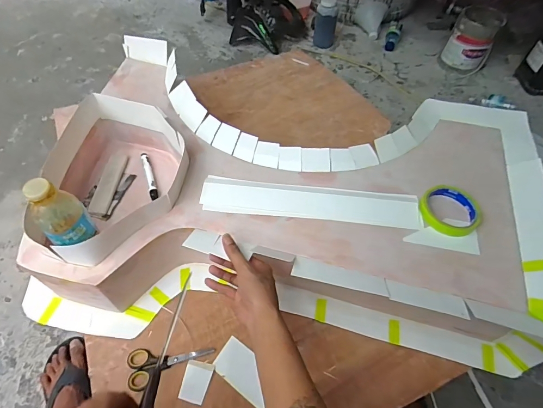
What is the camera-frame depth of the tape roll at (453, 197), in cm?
55.8
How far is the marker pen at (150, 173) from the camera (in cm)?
70.9
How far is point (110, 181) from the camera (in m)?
0.690
